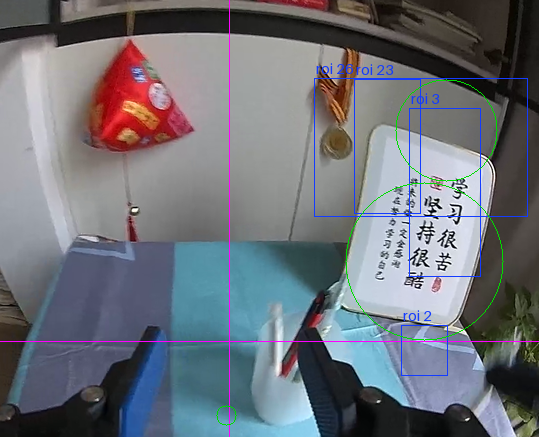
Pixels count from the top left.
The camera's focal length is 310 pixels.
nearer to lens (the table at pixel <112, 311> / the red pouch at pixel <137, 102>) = table
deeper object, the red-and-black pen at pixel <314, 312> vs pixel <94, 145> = pixel <94, 145>
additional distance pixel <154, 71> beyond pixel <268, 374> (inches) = 10
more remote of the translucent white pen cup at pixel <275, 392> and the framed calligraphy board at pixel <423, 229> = framed calligraphy board
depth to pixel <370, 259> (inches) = 15
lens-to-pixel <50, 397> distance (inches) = 8
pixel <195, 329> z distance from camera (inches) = 13
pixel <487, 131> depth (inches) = 26
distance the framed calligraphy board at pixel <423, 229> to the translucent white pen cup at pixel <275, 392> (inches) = 11
